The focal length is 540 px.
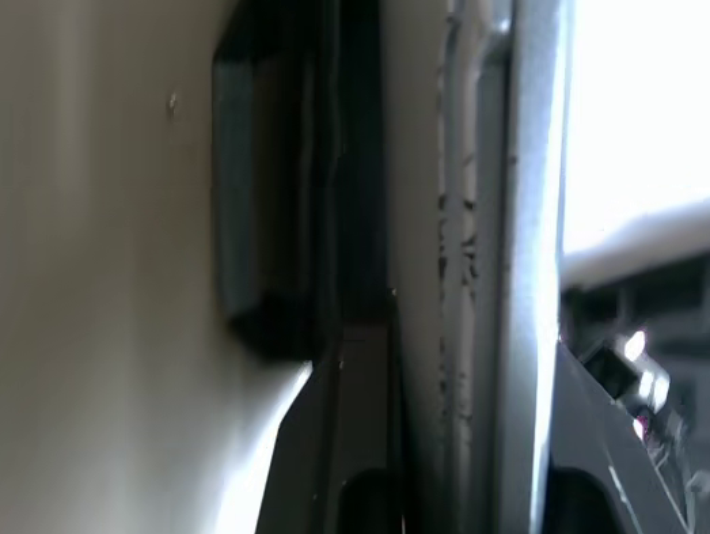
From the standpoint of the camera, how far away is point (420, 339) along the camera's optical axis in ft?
0.20

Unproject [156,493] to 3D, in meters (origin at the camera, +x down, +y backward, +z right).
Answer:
(0.041, -0.100, -0.036)

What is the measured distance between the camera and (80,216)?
7.8cm

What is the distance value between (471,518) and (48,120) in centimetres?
7.2

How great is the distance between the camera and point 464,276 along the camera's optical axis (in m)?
0.05

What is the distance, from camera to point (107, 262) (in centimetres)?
8.4

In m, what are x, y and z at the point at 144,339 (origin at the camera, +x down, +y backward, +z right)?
(0.012, -0.093, -0.036)

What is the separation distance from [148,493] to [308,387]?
4.9 cm

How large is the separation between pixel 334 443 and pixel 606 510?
31mm

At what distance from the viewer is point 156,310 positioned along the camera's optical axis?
0.10 metres

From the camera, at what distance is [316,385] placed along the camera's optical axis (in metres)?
0.07

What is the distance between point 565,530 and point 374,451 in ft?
0.08

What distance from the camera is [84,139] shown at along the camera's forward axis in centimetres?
7.9

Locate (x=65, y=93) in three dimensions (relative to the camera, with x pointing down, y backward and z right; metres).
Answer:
(-0.024, -0.074, -0.040)

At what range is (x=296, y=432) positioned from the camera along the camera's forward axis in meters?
0.06

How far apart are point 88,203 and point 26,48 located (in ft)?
0.07

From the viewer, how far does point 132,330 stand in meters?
0.09

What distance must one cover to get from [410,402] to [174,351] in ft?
0.18
